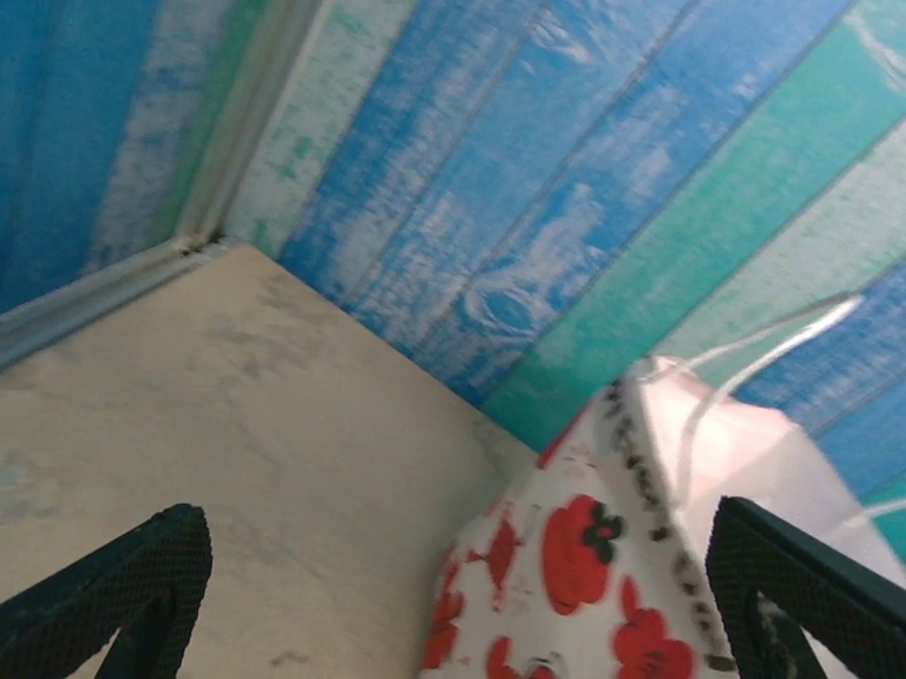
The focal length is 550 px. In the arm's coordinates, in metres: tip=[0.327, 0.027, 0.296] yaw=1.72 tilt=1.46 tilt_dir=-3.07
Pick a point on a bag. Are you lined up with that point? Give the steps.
Bag: at (623, 567)
Where the gripper would land, going straight down: below the image
Offset right in the image ≈ 0.141 m
Offset up in the image ≈ 0.085 m
Image right, in the arm's axes = (cos(yaw), sin(yaw)) = (cos(1.72), sin(1.72)) = (-0.149, 0.989)
Image up, in the arm's axes = (-sin(yaw), cos(yaw)) = (-0.989, -0.149)
Move = offset right × image right + offset up × image up = 0.141 × (-0.149, 0.989) + 0.085 × (-0.989, -0.149) = (-0.105, 0.127) m
Goal = tip + move = (0.327, 0.027) + (-0.105, 0.127) = (0.222, 0.154) m
Distance to move = √((-0.105)² + 0.127²) = 0.165 m
Lined up (within 0.02 m)? 0.165 ≥ 0.02, so no
